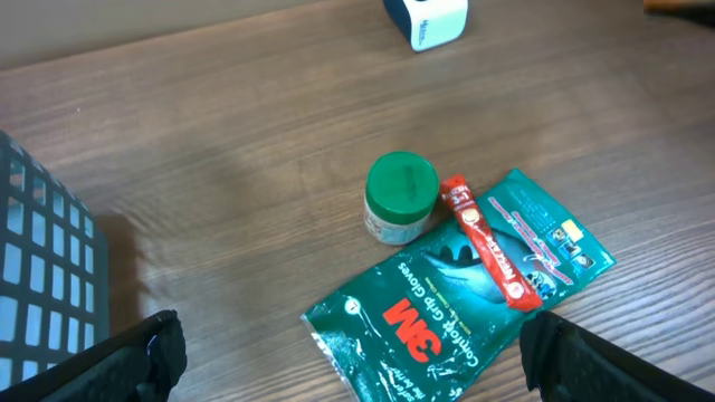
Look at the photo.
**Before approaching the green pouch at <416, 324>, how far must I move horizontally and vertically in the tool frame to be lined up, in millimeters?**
54 mm to the right, 177 mm down

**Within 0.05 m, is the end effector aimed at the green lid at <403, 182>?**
no

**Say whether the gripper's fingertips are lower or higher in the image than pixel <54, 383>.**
higher

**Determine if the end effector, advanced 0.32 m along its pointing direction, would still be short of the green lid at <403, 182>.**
no

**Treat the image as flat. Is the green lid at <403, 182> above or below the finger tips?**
above

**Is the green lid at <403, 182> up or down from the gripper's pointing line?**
down

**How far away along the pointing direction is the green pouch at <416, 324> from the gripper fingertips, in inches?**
7.1 in

